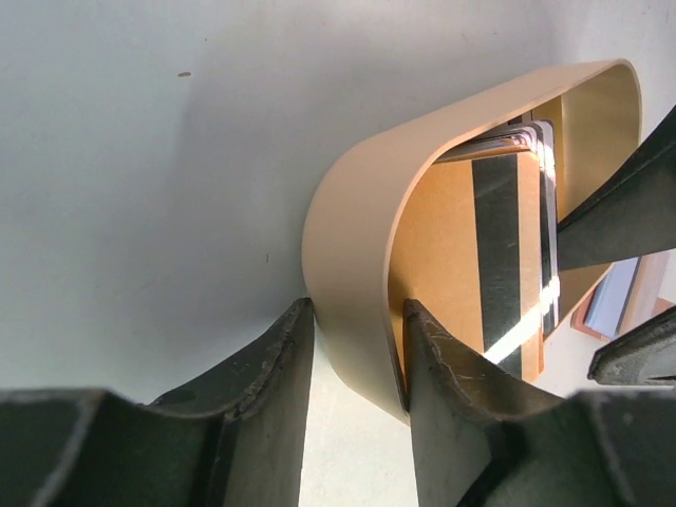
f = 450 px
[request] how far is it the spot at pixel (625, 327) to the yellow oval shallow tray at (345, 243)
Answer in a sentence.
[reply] The straight-line distance between the spot at pixel (625, 327) and the yellow oval shallow tray at (345, 243) is 14.0 inches.
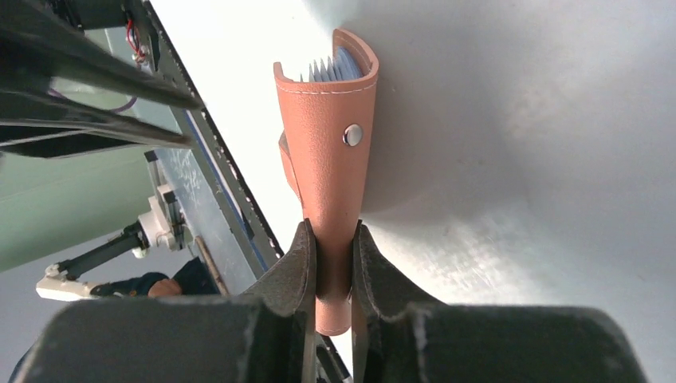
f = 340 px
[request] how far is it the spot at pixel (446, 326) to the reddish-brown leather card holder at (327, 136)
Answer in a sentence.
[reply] The straight-line distance between the spot at pixel (446, 326) and the reddish-brown leather card holder at (327, 136) is 3.0 inches.
